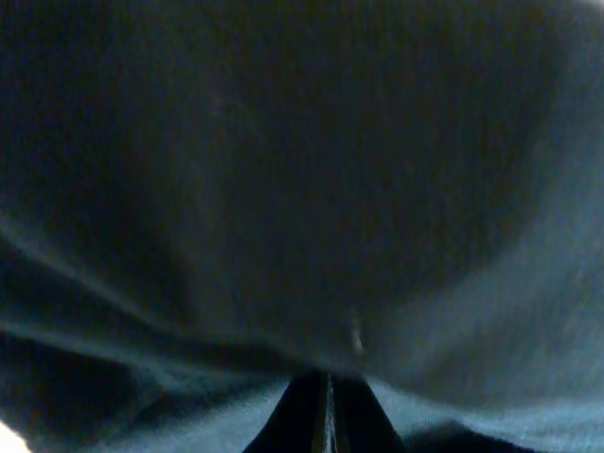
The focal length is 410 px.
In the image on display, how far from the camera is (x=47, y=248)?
99 mm

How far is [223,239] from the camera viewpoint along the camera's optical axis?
0.306 feet

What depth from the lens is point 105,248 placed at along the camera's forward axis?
0.098 metres

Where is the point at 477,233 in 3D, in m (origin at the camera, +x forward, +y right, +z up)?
(0.088, 0.039, -0.002)

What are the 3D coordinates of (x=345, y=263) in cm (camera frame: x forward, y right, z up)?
(9.4, 1.0, -0.9)

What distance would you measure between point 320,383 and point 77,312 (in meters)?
0.067

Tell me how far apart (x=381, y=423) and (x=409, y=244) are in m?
0.041

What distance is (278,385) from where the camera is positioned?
0.350 feet

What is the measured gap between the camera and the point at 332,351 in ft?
0.347

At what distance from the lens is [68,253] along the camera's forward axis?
0.099m

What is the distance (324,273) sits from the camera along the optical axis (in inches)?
3.78

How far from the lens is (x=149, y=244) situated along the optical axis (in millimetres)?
95

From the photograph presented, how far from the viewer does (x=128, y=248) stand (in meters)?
0.097

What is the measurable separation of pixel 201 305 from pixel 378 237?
0.150ft

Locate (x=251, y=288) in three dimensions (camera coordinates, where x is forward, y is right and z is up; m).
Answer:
(0.099, -0.012, -0.015)

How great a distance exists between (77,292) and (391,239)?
0.078m
